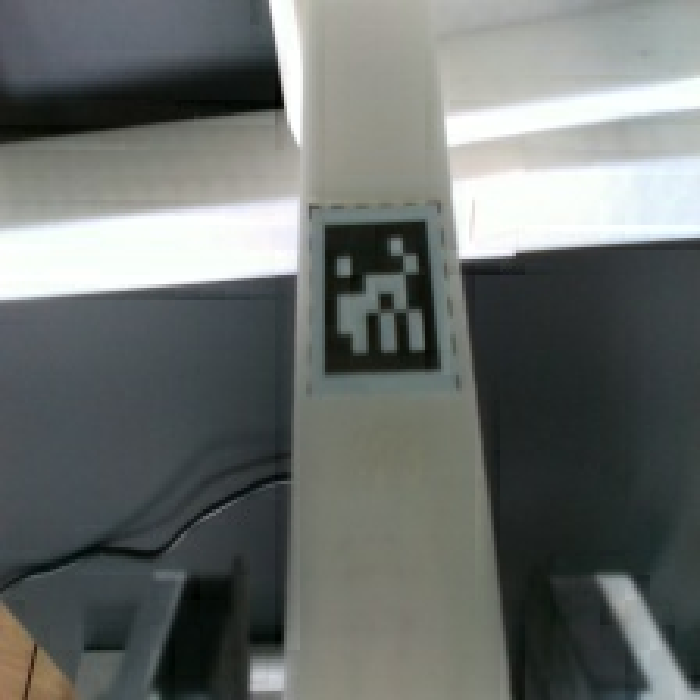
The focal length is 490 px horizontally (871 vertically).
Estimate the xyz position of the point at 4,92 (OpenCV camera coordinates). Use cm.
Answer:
(-13.5, -5.5, 19.0)

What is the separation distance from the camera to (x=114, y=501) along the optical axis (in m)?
0.32

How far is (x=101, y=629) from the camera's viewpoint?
1.326 feet

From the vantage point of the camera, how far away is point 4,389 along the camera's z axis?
0.27 meters

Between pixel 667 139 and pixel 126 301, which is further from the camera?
pixel 126 301

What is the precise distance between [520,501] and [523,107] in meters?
0.18

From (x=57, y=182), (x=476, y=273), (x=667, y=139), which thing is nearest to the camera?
(x=667, y=139)

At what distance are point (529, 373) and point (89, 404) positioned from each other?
0.783 feet

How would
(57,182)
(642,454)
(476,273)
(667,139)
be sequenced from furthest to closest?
(642,454), (476,273), (57,182), (667,139)

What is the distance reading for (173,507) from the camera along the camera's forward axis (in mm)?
318

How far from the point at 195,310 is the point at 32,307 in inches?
3.16

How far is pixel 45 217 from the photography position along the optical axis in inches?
7.03

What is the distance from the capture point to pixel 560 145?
16.6cm

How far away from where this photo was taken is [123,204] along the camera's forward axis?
177mm

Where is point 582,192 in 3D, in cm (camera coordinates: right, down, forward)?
(7.7, -2.9, 16.8)

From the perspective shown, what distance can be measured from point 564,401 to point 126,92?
22.5 centimetres

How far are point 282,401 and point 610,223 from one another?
0.17 metres

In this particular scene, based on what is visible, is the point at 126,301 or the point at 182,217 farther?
the point at 126,301

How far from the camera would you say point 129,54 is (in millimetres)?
182

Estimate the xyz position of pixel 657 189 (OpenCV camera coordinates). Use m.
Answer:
(0.102, -0.029, 0.167)

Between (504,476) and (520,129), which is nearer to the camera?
(520,129)

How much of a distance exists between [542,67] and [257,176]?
99mm

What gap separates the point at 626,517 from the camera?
314mm
